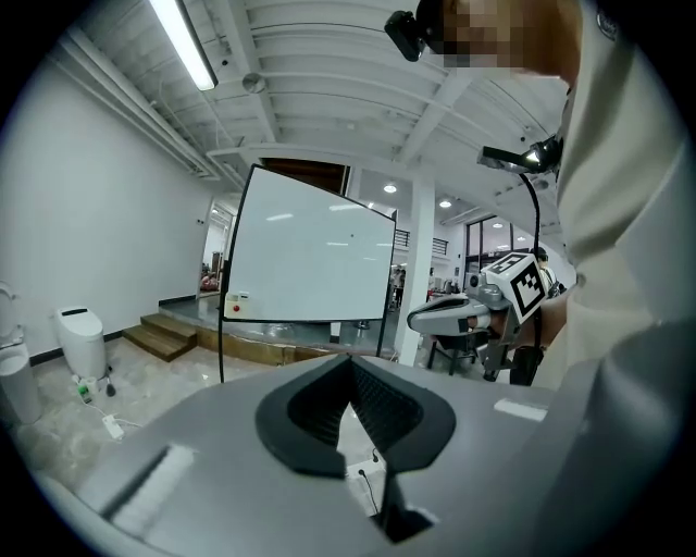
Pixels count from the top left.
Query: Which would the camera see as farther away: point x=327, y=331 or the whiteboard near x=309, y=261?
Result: Point x=327, y=331.
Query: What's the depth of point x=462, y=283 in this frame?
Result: 6.71 m.
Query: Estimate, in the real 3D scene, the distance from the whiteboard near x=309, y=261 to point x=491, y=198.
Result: 3.13 m.
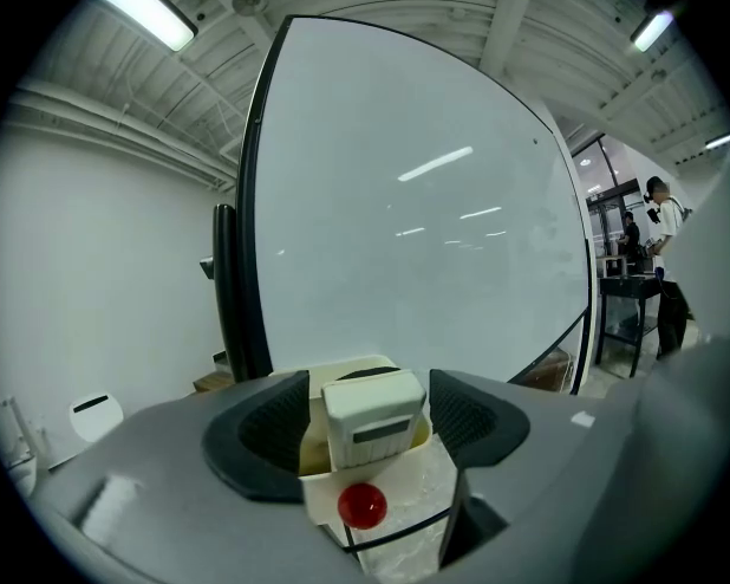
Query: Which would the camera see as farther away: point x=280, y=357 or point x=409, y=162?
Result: Point x=409, y=162.
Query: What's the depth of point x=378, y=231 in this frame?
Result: 0.19 m.
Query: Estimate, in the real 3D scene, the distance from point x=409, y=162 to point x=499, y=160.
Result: 0.24 m.
